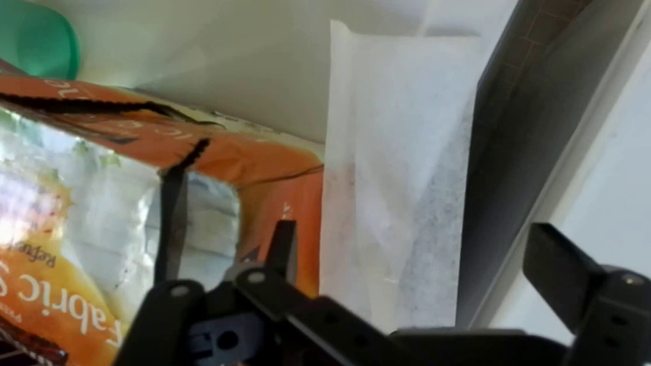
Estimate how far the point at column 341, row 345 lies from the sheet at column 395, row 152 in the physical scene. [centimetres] roughly 16.1 cm
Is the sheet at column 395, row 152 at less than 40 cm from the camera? yep
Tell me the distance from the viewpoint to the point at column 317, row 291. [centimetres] roughly 21.3 cm
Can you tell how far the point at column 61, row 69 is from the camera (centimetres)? roughly 31.4 cm
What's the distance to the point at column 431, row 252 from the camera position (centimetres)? roughly 24.4 cm
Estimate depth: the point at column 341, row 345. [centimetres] roughly 8.2 cm
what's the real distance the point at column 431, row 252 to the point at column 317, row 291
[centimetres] roughly 7.3 cm
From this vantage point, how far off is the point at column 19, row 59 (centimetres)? roughly 28.4 cm
